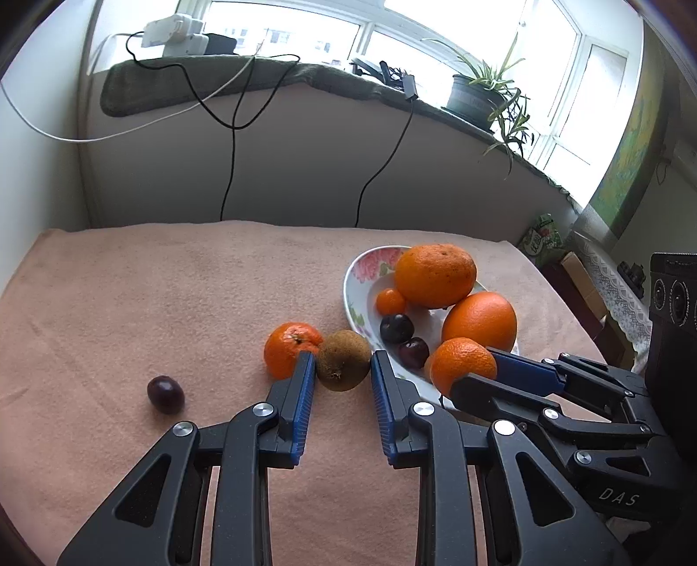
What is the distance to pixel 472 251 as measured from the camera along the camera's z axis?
410 mm

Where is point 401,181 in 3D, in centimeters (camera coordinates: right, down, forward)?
(10.0, -19.3, 47.9)

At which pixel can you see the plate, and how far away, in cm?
(355,283), 22.0 cm

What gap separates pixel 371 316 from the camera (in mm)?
217

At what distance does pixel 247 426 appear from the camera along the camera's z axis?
68 millimetres

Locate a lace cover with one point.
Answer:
(611, 279)

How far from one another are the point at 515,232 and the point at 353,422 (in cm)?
85.0

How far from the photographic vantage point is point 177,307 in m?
0.180

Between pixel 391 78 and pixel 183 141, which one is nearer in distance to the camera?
pixel 183 141

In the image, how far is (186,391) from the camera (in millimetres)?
138

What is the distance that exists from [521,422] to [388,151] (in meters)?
0.447

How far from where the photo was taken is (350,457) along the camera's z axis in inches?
5.52

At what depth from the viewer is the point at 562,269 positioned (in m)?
0.698

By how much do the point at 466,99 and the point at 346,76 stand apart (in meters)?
0.334

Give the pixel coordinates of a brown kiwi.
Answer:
(342, 366)

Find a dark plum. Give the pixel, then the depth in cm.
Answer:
[165,395], 11.8 cm

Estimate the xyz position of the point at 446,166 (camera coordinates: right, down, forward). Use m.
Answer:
(0.204, -0.241, 0.492)

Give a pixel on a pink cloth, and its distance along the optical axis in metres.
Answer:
(152, 305), 0.171 metres

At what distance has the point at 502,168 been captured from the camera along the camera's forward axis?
0.546 m

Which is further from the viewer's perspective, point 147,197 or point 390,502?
point 147,197

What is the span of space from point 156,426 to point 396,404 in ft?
0.468

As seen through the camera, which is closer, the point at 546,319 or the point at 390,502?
the point at 390,502

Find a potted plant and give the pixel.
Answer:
(484,91)
